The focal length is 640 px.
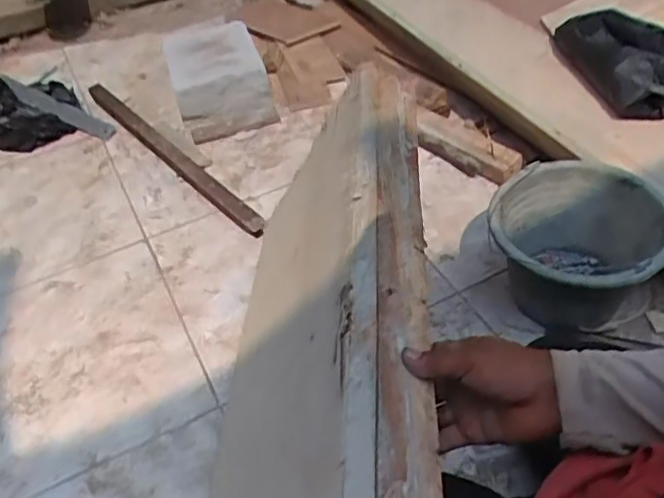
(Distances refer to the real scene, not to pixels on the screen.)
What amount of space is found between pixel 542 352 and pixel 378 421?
137 mm

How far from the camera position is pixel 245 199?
3.888ft

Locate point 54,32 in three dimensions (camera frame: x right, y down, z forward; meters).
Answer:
(-0.823, -0.643, 1.928)

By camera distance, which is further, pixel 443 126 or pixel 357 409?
pixel 443 126

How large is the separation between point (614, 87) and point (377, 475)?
35.95 inches

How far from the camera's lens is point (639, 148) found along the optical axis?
1143 mm

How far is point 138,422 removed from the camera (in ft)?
2.919

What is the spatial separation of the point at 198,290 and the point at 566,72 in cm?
80.7

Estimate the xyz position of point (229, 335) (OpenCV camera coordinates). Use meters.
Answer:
(-0.158, 0.134, 0.996)

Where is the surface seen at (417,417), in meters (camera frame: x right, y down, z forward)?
(0.066, 0.130, 0.493)

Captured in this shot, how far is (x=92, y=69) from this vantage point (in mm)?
1681

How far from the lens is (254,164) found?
4.231 ft

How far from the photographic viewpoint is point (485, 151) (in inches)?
47.55

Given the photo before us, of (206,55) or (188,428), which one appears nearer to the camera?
(188,428)

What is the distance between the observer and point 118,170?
1.331 metres

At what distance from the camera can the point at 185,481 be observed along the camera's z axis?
817mm

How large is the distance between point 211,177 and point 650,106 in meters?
0.811

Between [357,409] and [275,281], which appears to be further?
[275,281]

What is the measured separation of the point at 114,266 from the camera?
108.5 cm

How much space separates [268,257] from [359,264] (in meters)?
0.375

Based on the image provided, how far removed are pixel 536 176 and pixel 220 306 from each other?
53.0 cm

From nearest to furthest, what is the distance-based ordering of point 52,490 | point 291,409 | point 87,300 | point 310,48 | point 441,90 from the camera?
point 291,409 → point 52,490 → point 87,300 → point 441,90 → point 310,48

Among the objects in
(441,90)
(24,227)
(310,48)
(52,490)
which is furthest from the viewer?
(310,48)
